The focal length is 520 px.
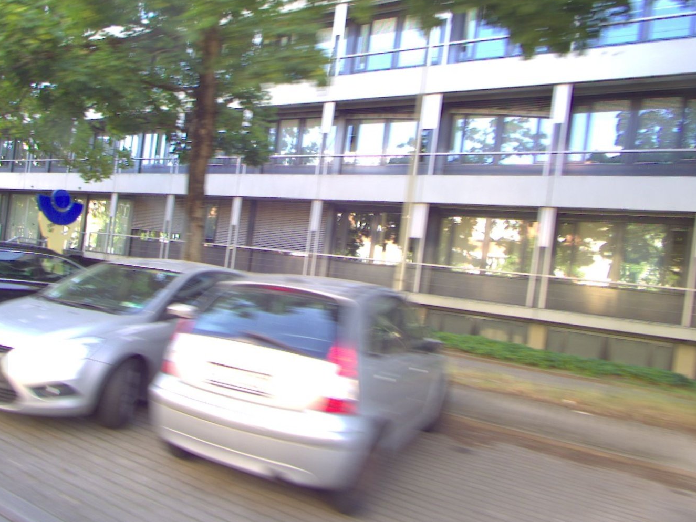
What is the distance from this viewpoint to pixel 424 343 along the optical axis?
476 centimetres

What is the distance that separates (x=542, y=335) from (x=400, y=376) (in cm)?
1404

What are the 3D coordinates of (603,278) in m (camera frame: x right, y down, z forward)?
(7.67, 0.54, 16.65)

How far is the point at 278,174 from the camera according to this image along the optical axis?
21.8 meters

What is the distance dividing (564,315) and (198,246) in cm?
1055

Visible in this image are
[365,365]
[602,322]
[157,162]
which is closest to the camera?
[365,365]

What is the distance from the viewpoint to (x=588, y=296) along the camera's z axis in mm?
16488

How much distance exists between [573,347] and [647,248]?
135 inches

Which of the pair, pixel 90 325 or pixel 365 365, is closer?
pixel 365 365

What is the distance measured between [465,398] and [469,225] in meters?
12.0

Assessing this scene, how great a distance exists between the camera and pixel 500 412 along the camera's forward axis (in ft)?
21.8

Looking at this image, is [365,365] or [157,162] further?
[157,162]

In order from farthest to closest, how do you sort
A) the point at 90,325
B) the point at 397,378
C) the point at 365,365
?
the point at 90,325 → the point at 397,378 → the point at 365,365

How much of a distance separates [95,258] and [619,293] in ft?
71.6

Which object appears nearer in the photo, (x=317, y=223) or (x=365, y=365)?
(x=365, y=365)

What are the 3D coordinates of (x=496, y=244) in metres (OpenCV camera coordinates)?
(4.90, -0.50, 18.10)

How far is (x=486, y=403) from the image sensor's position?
23.0 feet

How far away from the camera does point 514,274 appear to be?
1629cm

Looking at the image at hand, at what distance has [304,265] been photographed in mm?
19284

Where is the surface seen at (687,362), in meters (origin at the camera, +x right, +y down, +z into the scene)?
(9.24, 2.70, 15.23)

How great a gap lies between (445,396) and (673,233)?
13049 millimetres

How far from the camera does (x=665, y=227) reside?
52.6 ft

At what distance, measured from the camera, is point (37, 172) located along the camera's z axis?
1141 inches
